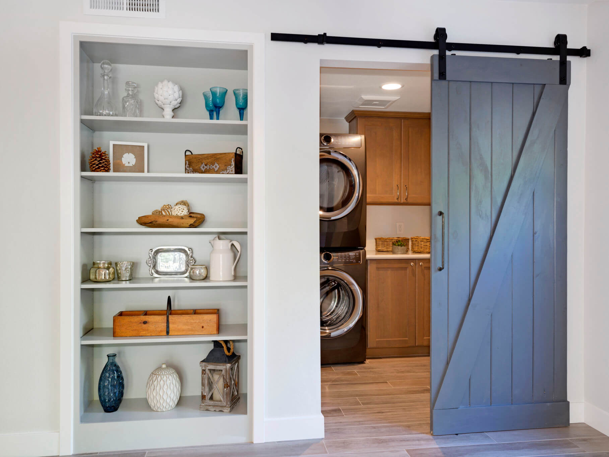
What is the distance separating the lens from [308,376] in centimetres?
238

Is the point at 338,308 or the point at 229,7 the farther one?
the point at 338,308

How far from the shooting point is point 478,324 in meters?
2.44

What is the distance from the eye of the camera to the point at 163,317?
91.6 inches

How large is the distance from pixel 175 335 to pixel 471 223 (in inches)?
69.5

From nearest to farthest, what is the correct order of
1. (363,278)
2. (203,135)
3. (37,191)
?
(37,191), (203,135), (363,278)

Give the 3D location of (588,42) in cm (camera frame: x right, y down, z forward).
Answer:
(168, -110, 256)

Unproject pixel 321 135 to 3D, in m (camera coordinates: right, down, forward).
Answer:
(0.15, -0.84, 3.84)

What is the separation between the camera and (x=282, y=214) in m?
2.35

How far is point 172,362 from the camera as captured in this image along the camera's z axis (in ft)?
8.42

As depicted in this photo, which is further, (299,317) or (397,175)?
(397,175)

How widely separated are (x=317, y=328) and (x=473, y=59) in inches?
68.8

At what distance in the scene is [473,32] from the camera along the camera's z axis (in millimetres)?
2470

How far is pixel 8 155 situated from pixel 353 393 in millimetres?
2594

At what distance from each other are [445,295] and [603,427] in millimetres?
1159

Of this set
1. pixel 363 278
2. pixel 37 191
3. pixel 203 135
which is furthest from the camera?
pixel 363 278

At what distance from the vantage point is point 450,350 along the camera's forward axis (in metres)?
2.45

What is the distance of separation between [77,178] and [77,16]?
32.6 inches

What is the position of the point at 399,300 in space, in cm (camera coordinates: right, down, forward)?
(88, 67, 400)

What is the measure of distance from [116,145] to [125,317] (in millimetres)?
956

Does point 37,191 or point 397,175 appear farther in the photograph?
point 397,175

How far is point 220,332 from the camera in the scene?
2.43 meters

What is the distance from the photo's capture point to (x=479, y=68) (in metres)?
2.44
